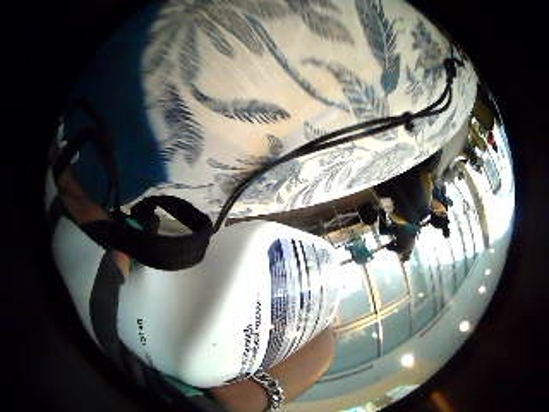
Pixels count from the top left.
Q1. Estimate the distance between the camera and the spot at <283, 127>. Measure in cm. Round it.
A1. Approximately 8 cm

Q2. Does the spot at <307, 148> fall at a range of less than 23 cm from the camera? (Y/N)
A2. Y

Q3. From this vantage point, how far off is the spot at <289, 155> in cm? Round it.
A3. Approximately 10 cm

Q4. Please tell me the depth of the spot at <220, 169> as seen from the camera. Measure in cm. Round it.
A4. Approximately 10 cm

